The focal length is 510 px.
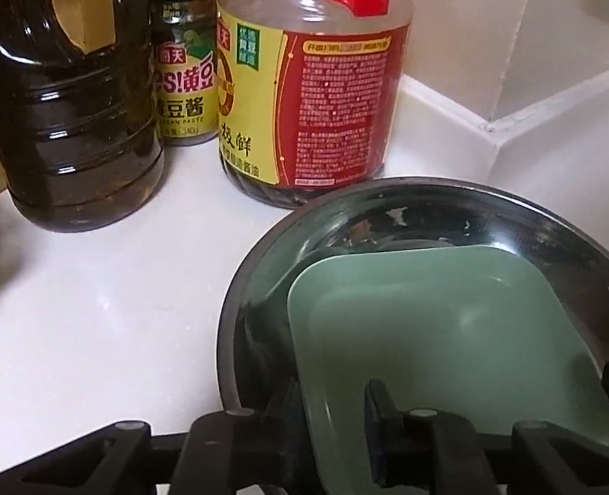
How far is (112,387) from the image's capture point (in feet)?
0.74

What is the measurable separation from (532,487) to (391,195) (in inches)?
7.81

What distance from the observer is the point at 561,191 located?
35.9 centimetres

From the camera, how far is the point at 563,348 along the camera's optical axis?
22.3 cm

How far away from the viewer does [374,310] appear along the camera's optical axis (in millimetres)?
243

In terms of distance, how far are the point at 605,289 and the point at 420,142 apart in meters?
0.17

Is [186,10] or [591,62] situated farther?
[591,62]

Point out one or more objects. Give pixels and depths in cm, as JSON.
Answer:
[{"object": "pale green square plate", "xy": [437, 325], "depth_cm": 24.2}, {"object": "white countertop", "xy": [64, 312], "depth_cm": 25.6}, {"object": "dark oil jug", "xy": [70, 108], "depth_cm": 24.9}, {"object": "bean paste jar", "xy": [186, 61], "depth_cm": 31.6}, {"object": "round steel pan", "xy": [552, 244], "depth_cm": 25.0}, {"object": "soy sauce bottle", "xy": [315, 61], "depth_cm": 24.3}]

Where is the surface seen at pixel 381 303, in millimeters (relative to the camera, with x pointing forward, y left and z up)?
(246, -38, -27)

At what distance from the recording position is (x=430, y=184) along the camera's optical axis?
26.4cm

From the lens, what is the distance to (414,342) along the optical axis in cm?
23.5

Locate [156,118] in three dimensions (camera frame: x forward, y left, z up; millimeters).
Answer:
(312, 96, 84)

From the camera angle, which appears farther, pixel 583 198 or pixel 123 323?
pixel 583 198

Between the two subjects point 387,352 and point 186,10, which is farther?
point 186,10

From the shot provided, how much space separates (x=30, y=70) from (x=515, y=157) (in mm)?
307

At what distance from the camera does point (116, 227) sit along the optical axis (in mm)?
304

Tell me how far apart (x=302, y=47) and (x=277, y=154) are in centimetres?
6.8

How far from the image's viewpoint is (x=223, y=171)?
34.9cm
